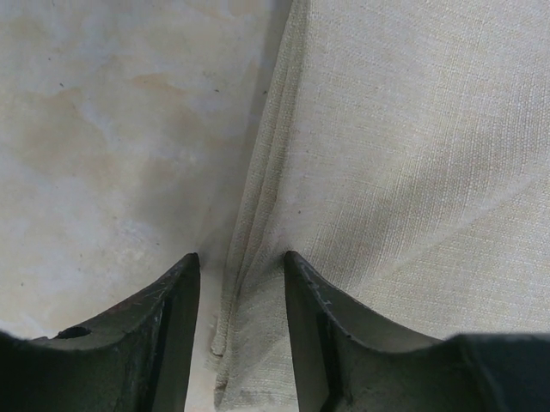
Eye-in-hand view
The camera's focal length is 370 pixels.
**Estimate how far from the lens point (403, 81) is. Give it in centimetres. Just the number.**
15.1

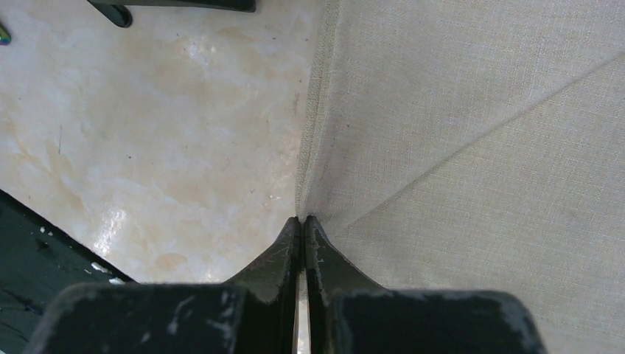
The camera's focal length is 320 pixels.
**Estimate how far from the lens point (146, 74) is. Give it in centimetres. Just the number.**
19.0

